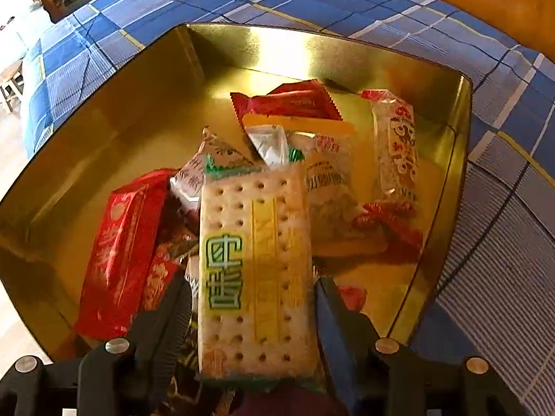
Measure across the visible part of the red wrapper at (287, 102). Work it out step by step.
Actual span ≈ 7.7 cm
Opposite edges: (234, 108), (331, 99)
Apparent span = sqrt((331 - 234)^2 + (108 - 99)^2) = 97 px
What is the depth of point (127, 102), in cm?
27.9
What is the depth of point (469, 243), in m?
0.17
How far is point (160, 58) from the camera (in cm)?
28.9
